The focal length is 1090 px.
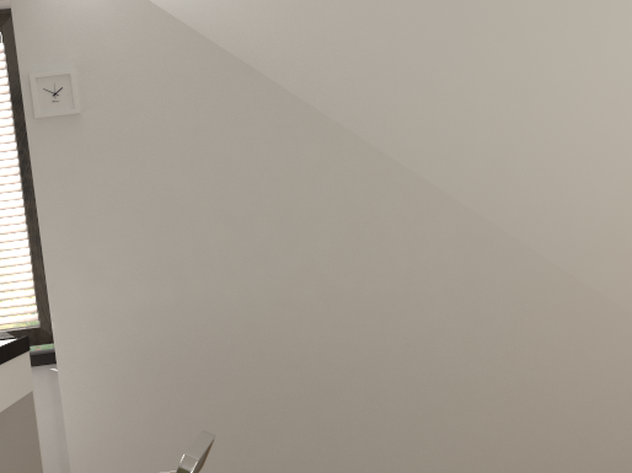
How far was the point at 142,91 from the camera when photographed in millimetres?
4426

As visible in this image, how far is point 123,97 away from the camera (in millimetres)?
4420

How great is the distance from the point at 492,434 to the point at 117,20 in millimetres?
2284

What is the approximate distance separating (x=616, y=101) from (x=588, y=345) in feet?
3.35

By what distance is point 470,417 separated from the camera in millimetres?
4492

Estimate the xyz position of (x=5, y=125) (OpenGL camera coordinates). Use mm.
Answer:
(-1332, 474, -4694)

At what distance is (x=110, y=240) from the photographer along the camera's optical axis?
442 cm

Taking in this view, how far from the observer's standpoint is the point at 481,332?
4.50 metres

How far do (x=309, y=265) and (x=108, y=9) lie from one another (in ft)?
4.32

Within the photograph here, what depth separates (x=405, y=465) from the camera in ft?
14.7

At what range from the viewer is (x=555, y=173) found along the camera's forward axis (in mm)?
4515

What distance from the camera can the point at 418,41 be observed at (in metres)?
4.48

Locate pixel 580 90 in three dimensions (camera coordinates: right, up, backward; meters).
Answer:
(1.10, 0.60, -4.52)

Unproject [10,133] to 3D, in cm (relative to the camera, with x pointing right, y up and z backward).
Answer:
(-131, 44, -470)

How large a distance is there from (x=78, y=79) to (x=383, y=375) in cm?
173

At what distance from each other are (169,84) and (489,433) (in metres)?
1.94

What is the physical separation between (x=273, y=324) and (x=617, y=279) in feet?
4.73

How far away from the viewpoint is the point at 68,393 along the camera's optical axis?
14.4 ft
